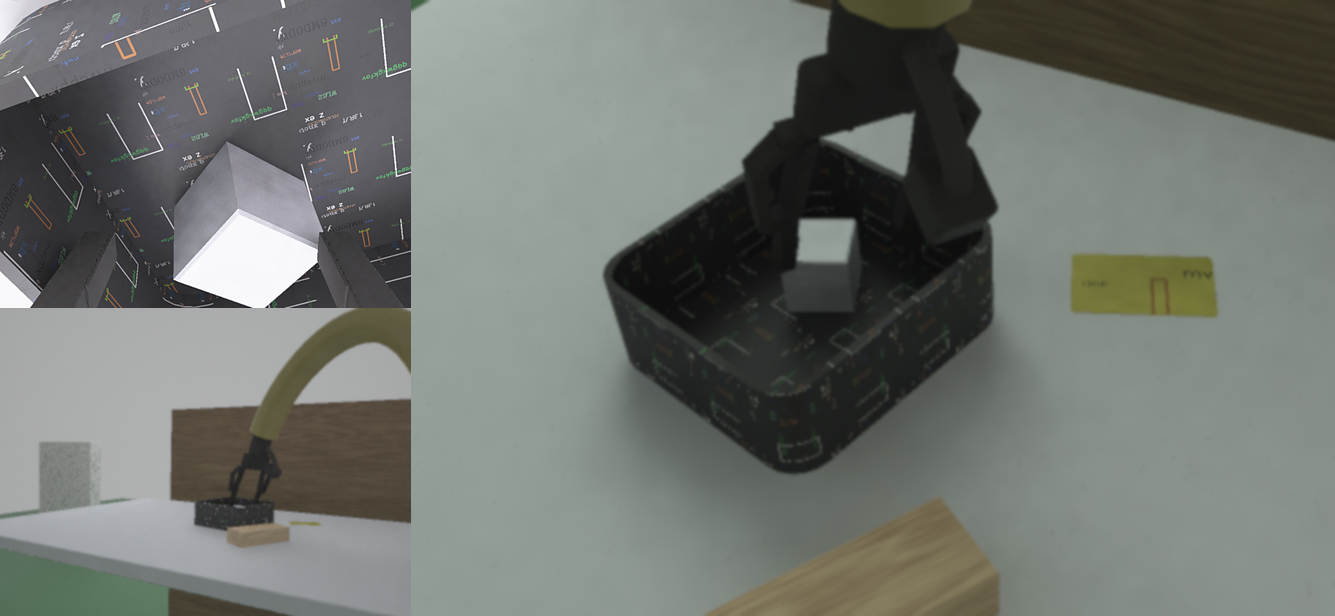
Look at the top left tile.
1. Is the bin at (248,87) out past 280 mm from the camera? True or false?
false
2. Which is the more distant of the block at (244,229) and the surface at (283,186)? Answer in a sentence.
Between the block at (244,229) and the surface at (283,186), the object deeper in the scene is the surface at (283,186).
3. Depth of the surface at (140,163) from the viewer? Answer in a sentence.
In this image, the depth of the surface at (140,163) is roughly 170 mm.
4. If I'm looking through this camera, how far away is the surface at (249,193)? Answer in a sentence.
In this image, the depth of the surface at (249,193) is roughly 145 mm.
